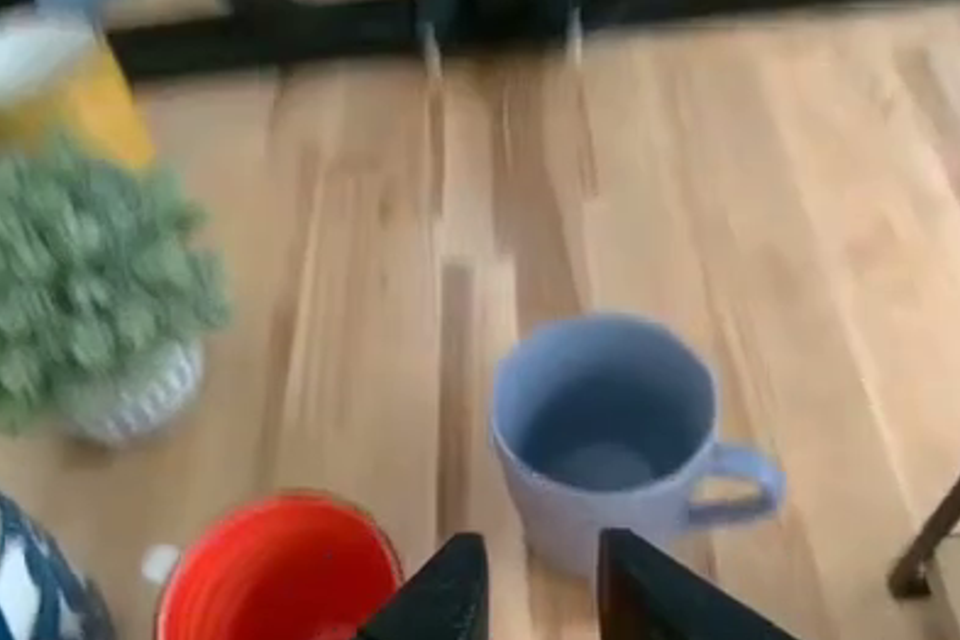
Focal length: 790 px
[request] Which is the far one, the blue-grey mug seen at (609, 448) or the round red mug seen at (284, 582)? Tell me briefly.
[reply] Looks like the blue-grey mug.
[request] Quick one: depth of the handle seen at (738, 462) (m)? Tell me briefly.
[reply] About 0.299 m.
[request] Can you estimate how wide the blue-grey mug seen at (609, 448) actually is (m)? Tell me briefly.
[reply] Approximately 0.086 m.
